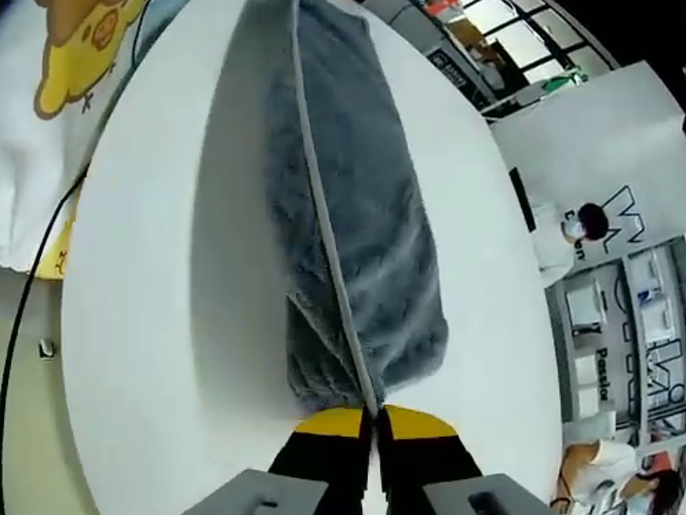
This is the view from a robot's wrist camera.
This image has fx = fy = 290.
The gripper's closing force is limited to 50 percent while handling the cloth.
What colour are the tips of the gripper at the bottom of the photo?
The gripper tips are yellow.
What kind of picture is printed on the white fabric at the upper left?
A cartoon character
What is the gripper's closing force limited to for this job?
50 percent
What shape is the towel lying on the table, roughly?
Rectangular
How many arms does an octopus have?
Eight arms
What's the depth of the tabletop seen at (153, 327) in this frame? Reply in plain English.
The range from the camera to the tabletop seen at (153, 327) is 15.0 centimetres.
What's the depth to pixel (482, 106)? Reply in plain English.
In this image, the depth of pixel (482, 106) is roughly 235.3 centimetres.
